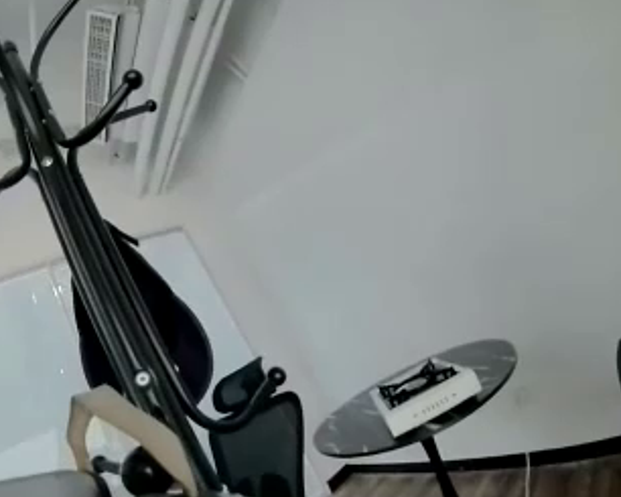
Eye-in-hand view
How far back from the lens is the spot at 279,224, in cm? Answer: 209.2 cm
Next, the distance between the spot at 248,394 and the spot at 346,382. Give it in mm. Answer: 949 mm
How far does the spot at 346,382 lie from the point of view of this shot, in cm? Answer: 190.9 cm
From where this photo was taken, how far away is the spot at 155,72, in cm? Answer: 164.8 cm
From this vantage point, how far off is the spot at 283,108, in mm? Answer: 1893 mm
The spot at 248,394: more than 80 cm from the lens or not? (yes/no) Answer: yes
